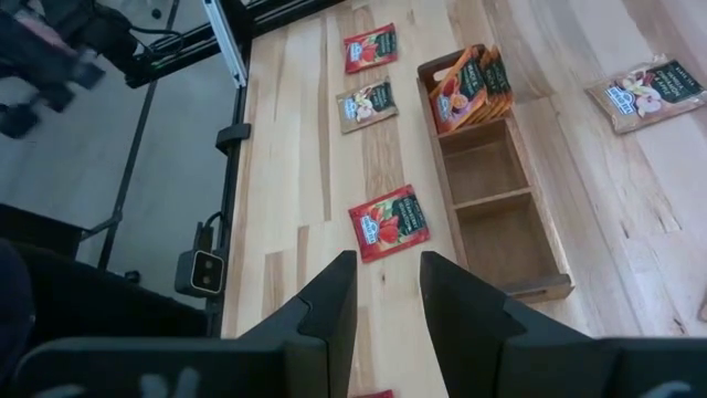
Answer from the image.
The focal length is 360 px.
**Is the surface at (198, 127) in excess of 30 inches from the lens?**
Yes

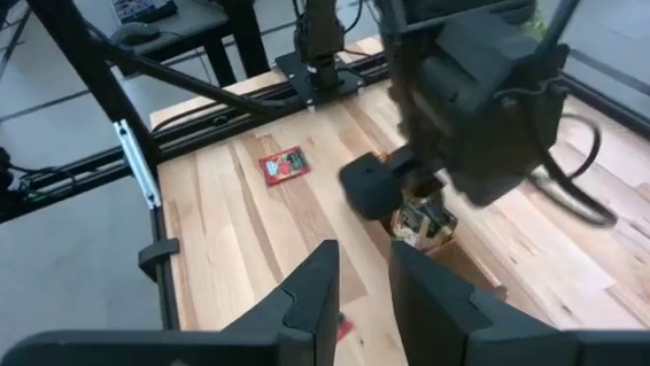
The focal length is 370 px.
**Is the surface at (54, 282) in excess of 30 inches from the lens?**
Yes

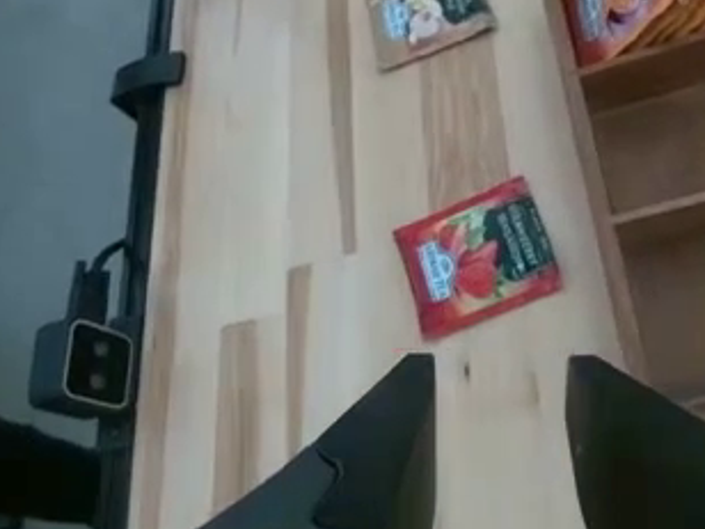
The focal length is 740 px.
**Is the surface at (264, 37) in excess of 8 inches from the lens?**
Yes

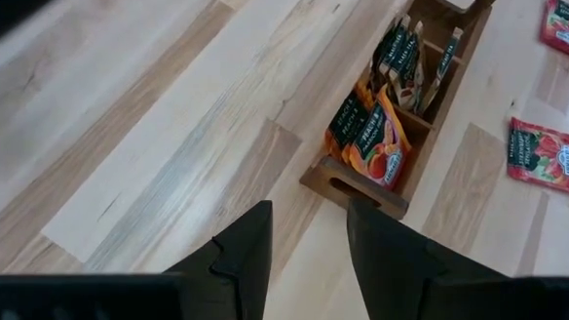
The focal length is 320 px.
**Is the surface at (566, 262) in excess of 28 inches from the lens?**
No

